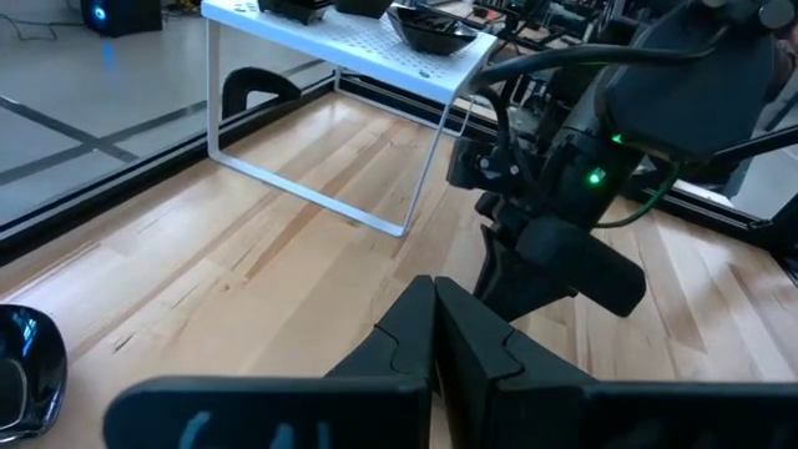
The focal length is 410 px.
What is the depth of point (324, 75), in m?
0.672
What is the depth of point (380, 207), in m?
0.438
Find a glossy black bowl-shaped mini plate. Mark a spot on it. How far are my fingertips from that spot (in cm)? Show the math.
Where the fingertips would meet: at (439, 298), depth ≈ 11.0 cm
Glossy black bowl-shaped mini plate: at (430, 31), depth ≈ 36.8 cm
Ahead = object depth - fingertip depth = 36.8 - 11.0 = 25.8 cm
Right of the fingertips ≈ 1.7 cm
Down from the fingertips ≈ -19.9 cm
Distance = √(ahead² + right² + down²) = √(25.8² + 1.7² + (-19.9)²) = 32.6 cm
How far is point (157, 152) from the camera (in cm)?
38.3
